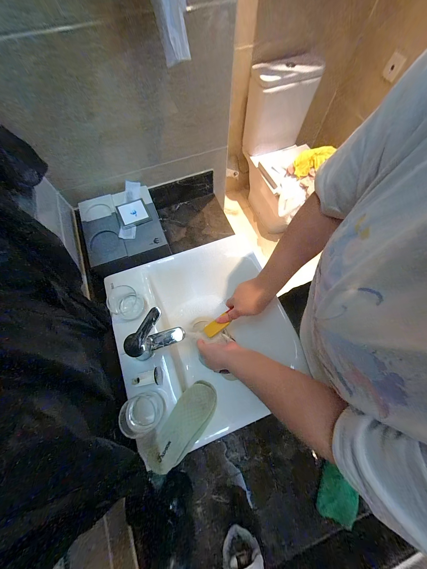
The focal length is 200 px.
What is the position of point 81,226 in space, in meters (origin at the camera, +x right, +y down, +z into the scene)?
(-0.401, -0.177, 0.603)

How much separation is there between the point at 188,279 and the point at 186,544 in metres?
0.606

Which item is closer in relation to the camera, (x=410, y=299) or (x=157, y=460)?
(x=410, y=299)

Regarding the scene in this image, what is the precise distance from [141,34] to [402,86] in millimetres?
486

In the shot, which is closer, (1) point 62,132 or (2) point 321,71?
(1) point 62,132

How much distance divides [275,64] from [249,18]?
313 millimetres

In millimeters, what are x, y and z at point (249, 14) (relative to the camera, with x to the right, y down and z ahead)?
(146, -1110, 814)

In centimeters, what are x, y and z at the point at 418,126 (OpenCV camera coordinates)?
(18.5, -14.3, 17.9)

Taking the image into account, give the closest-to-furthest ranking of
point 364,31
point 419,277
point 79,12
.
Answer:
point 419,277, point 79,12, point 364,31

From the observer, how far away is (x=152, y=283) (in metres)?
0.589

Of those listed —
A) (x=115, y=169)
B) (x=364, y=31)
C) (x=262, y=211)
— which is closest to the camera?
(x=115, y=169)

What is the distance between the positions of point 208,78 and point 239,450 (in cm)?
101.9

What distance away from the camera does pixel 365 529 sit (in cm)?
44.3

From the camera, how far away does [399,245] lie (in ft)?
0.612

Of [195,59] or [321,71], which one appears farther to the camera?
[321,71]

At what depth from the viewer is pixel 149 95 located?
51.4 centimetres

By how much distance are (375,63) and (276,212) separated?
95.6cm

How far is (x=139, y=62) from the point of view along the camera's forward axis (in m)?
0.440

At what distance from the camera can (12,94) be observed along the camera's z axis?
0.393 metres

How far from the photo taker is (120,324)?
0.501m

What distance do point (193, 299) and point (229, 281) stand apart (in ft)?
0.411

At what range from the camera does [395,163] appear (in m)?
0.204

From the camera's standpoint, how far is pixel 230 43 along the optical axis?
498mm
